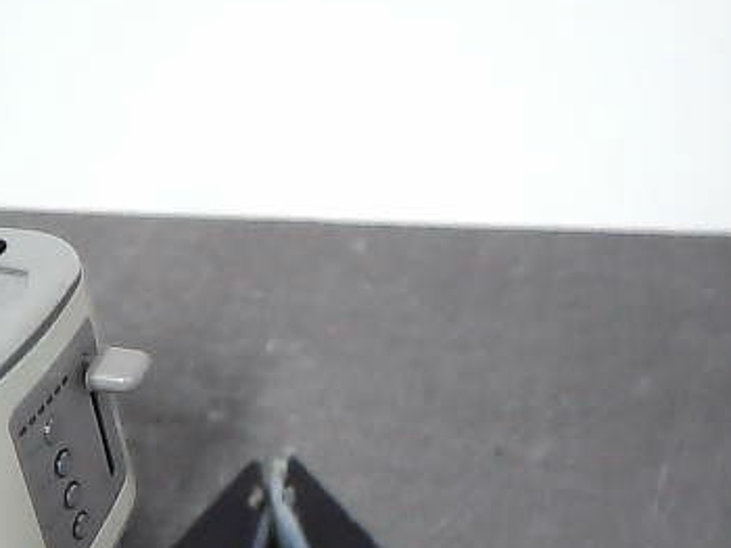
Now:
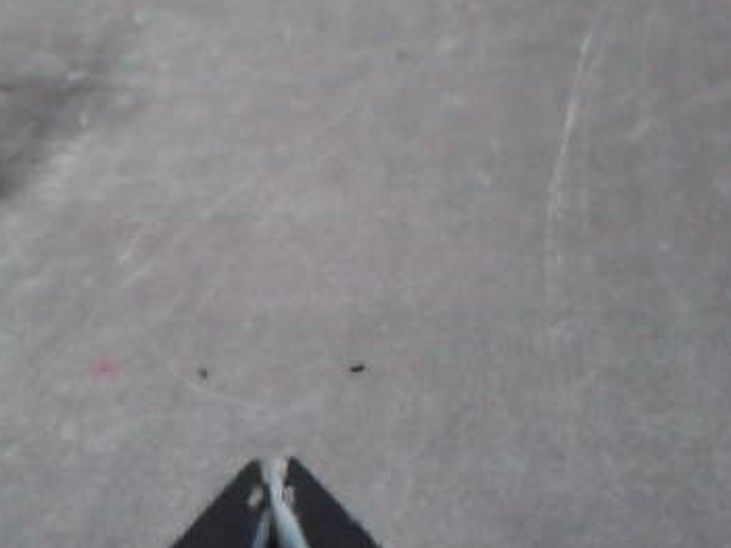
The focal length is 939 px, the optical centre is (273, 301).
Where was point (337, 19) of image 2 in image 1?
[444, 390]
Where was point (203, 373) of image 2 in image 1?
out of view
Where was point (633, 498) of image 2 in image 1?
out of view
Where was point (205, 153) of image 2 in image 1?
hidden
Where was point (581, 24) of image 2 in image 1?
[660, 448]
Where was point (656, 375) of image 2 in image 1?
out of view
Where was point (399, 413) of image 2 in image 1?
out of view
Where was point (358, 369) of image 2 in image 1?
out of view
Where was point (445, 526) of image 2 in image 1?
out of view
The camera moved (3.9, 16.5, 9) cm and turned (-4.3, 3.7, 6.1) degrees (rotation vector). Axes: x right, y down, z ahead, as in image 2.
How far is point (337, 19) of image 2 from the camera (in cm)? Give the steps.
Same point in image 1: (444, 390)
Lens distortion: small
With the camera's turn undone = (444, 390) rotated by (4.3, -3.7, -6.1) degrees = (386, 304)
Disparity in y = 304 - 19 = 285 px
Pixels from centre = 304 - 301 = 3 px
Depth = (focal length * move down - pixels from centre * move ahead) / disparity = (939 * 16.5 - 3 * 9) / 285 = (15493.5 - 27) / 285 = 15466.5 / 285 = 54.3 cm
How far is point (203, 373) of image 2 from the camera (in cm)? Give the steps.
Same point in image 1: out of view, so can't triangulate
Depth by eye ~ 31.9 cm
